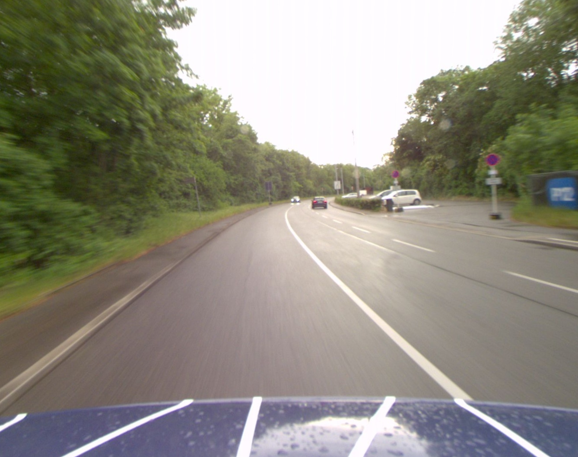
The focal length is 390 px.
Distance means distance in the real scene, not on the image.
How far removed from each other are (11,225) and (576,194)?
18914 millimetres

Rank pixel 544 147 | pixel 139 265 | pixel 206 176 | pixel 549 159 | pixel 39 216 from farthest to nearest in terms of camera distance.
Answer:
pixel 206 176, pixel 544 147, pixel 549 159, pixel 139 265, pixel 39 216

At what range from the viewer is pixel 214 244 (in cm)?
1457

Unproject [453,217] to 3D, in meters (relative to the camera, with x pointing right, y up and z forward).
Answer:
(9.37, 0.72, 23.64)

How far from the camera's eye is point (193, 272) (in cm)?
907

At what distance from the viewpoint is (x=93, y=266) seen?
28.7ft

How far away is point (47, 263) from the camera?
28.0ft

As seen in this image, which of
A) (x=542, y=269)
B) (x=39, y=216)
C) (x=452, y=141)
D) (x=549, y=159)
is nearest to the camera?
(x=39, y=216)

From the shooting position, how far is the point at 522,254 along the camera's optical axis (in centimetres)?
1094

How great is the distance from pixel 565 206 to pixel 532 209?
112cm

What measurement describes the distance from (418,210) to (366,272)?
78.8ft

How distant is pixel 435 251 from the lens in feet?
38.8

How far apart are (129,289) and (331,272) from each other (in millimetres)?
4272

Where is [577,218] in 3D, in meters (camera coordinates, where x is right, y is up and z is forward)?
(9.89, 0.41, 14.48)

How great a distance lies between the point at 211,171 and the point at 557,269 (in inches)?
1199

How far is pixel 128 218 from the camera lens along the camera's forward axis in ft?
45.6

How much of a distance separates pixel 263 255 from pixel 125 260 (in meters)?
3.80

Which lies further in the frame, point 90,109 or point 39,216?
point 90,109

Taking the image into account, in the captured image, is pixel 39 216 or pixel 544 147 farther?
pixel 544 147

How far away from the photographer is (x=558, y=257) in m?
10.5

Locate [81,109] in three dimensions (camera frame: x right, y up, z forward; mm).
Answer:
(-5274, 3002, 9348)

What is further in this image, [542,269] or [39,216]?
[542,269]

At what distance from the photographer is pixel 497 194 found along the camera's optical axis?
126ft
